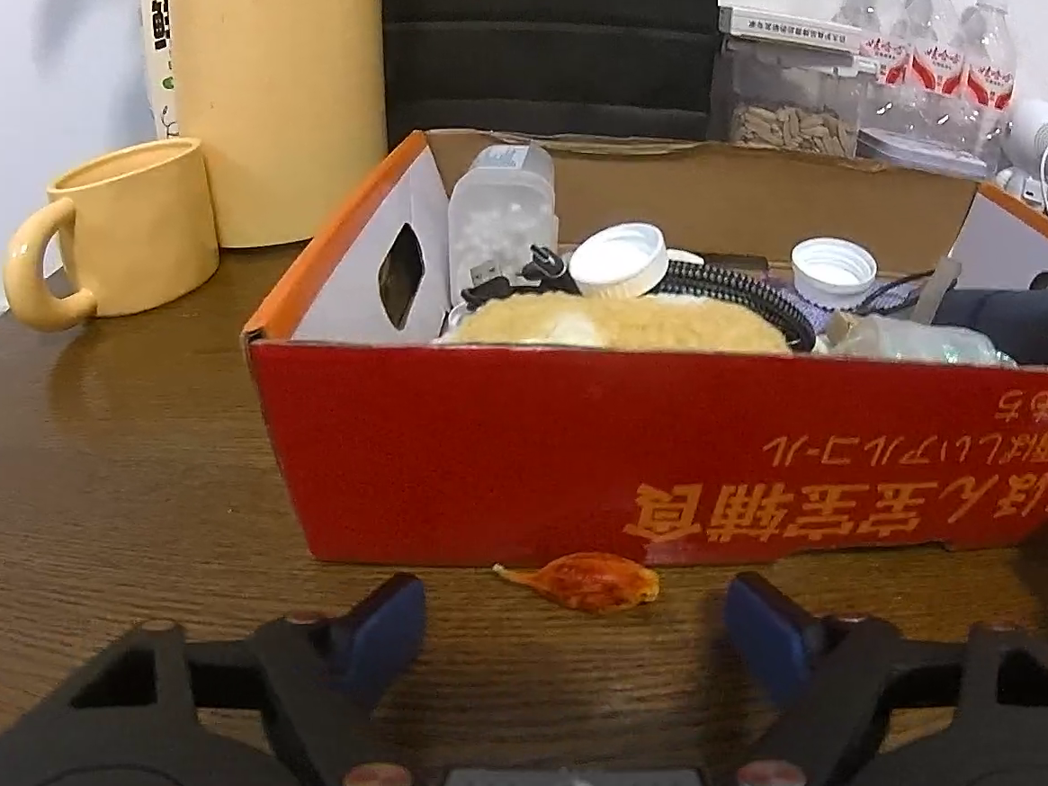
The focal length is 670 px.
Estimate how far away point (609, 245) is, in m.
0.204
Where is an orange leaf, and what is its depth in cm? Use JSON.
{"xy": [598, 583], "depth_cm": 16.4}
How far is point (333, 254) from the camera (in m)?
0.184
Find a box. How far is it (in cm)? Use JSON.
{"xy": [418, 453], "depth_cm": 15.0}
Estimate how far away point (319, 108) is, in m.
0.341
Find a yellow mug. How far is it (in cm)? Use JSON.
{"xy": [133, 222], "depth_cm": 27.8}
